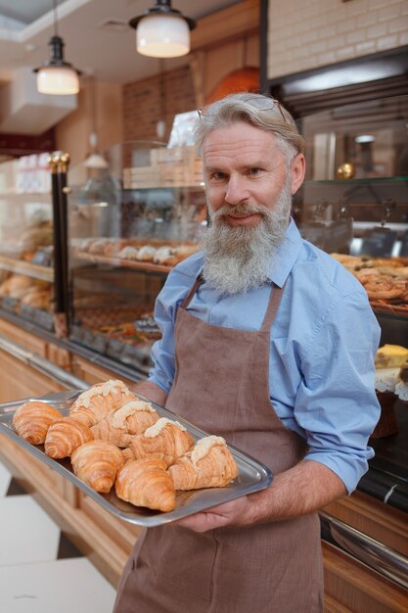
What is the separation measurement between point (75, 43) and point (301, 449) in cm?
697

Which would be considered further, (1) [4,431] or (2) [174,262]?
(2) [174,262]

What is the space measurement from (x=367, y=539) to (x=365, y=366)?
698 mm

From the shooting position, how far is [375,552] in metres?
1.67

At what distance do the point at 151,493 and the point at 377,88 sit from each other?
234 centimetres

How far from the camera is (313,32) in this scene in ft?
10.2

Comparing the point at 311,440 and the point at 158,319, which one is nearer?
the point at 311,440

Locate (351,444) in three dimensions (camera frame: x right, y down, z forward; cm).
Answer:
(30, 28, 124)

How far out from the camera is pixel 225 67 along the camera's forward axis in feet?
23.8

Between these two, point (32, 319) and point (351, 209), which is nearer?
point (351, 209)

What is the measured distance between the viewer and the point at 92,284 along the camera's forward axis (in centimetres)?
360

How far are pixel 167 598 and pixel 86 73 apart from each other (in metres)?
8.63

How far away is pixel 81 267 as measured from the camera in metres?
3.58

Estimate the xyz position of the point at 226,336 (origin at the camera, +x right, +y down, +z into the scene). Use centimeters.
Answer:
(5, 7, 138)

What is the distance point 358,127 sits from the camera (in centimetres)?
368

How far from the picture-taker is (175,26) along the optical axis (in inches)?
133

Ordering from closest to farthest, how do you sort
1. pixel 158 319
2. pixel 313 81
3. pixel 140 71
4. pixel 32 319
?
pixel 158 319 < pixel 313 81 < pixel 32 319 < pixel 140 71

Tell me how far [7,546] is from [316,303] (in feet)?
8.20

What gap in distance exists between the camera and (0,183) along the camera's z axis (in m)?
4.82

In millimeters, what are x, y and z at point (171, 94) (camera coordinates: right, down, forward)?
(-456, -2992, 8688)

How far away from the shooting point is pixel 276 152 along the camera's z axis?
4.30 feet

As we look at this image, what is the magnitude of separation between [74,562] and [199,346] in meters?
1.98

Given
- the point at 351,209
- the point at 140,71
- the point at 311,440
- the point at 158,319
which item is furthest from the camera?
the point at 140,71
